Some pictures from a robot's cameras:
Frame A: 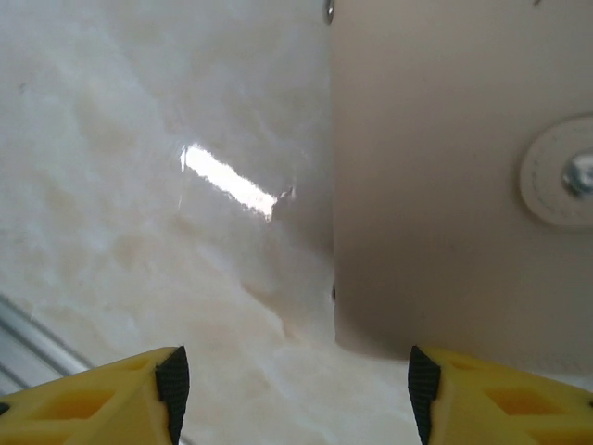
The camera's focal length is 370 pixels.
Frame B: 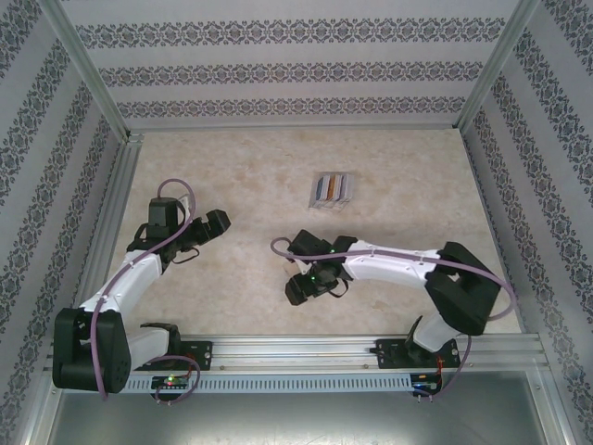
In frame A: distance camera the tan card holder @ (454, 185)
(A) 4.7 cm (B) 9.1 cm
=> (B)
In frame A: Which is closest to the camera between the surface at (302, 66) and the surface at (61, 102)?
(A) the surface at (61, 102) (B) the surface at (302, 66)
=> (B)
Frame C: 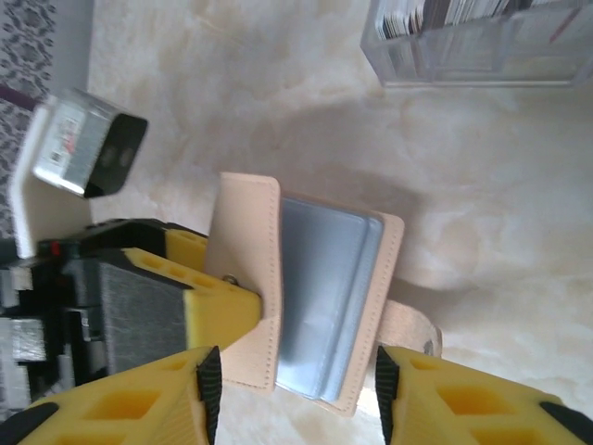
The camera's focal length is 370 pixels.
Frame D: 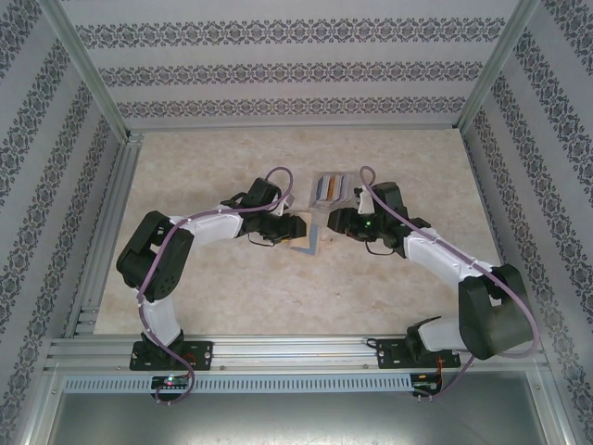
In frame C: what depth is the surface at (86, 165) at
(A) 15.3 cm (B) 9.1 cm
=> (A)
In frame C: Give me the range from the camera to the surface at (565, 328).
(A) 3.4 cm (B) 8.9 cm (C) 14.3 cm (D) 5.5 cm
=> (C)
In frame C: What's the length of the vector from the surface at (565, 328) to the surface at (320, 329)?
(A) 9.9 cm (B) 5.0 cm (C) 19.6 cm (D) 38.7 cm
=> (A)
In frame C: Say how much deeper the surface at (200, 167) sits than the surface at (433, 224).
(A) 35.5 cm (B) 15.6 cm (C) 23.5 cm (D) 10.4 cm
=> (B)
